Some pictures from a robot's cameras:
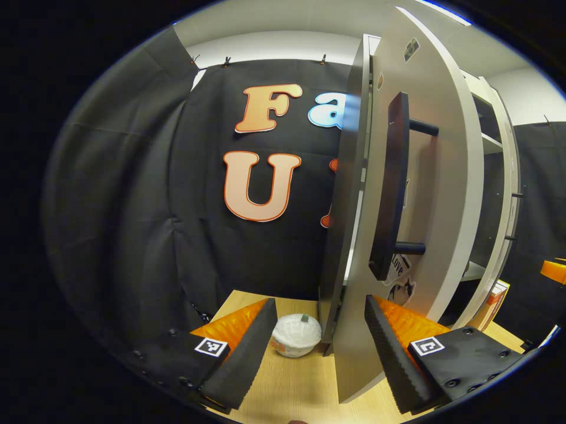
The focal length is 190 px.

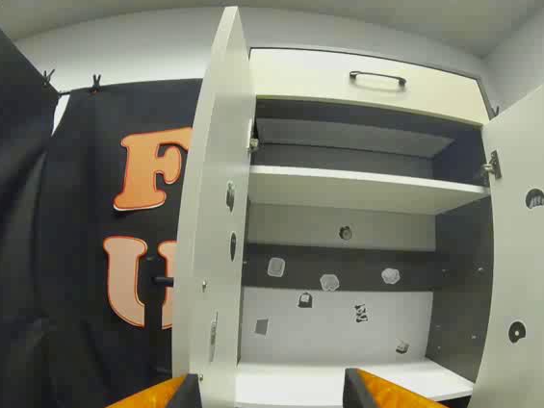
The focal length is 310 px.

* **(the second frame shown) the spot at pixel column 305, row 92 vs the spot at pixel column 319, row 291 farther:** the spot at pixel column 319, row 291
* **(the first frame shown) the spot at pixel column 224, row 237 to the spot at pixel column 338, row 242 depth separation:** 448 mm
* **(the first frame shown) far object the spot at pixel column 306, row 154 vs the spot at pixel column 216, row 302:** the spot at pixel column 216, row 302
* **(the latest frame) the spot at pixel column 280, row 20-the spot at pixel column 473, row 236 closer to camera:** the spot at pixel column 473, row 236
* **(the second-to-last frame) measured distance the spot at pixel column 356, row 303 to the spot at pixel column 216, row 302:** 809 mm
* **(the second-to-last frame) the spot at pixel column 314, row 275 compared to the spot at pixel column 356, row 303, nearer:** the spot at pixel column 356, row 303
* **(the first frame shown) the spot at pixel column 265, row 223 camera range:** 755 mm
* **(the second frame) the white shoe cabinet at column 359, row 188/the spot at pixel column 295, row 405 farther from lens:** the white shoe cabinet at column 359, row 188
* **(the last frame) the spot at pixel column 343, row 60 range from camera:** 594 mm
